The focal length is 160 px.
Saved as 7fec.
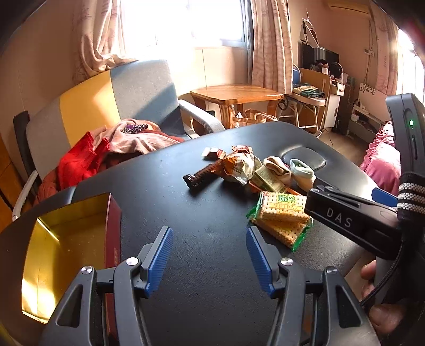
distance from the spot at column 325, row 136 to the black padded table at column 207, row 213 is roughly 2.01 m
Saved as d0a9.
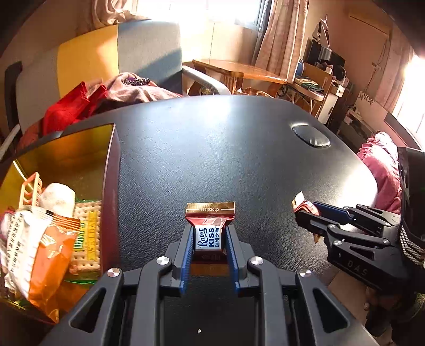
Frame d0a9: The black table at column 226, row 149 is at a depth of 0.29 m.
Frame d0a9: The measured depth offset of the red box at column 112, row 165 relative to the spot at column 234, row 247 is 0.10 m.
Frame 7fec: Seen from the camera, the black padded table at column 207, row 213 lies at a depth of 0.31 m.
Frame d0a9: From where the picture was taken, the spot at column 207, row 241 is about 0.11 m away.
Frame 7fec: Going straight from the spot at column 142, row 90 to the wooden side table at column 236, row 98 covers 0.55 m.
